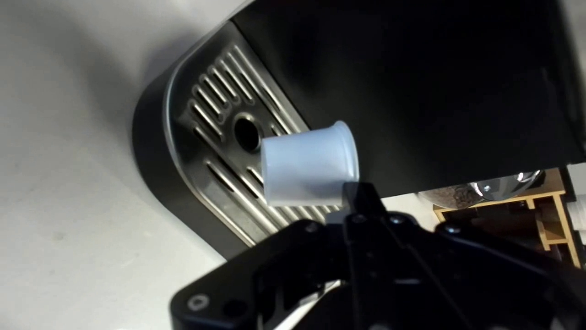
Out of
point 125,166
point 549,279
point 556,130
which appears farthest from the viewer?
point 556,130

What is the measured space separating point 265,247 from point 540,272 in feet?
0.27

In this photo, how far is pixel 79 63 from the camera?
190 millimetres

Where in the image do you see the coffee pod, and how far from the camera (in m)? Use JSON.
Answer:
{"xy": [306, 167], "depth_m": 0.171}

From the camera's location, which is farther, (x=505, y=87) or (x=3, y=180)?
(x=505, y=87)

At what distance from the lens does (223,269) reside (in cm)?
9.8

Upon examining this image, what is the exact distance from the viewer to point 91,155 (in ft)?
0.60

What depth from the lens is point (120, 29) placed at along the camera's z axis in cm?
21.4

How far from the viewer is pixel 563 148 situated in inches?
8.93

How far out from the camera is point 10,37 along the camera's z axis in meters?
0.17

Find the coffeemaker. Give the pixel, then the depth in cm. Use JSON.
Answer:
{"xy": [217, 146], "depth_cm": 20.1}

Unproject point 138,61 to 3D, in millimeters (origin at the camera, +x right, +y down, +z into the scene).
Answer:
(-102, -68, 219)

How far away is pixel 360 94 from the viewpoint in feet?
0.81

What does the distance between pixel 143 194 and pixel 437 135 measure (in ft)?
0.68

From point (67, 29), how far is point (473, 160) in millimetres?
282

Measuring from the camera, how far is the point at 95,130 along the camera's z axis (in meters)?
0.19

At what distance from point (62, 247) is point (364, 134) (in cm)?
21.3

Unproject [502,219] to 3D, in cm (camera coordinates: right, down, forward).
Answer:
(41.7, 10.7, 67.6)

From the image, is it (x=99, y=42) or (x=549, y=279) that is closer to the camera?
(x=549, y=279)
